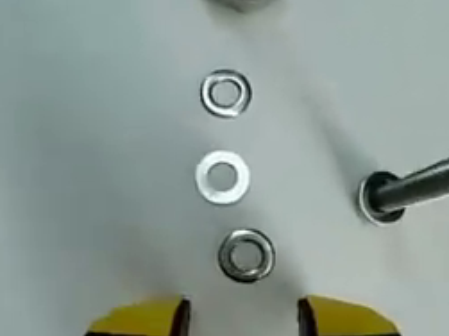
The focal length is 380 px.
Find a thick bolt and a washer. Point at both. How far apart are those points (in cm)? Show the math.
Thick bolt: at (389, 193), depth ≈ 11.6 cm
Washer: at (222, 158), depth ≈ 13.5 cm
Offset in the image plane ≈ 5.6 cm
Depth offset = 13.5 − 11.6 = 1.9 cm
Straight-line distance = √(offset in the image plane² + depth offset²) = √(5.6² + 1.9²) = 5.9 cm
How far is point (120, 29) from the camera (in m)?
0.150
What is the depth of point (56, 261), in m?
0.124
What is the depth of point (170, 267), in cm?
12.4
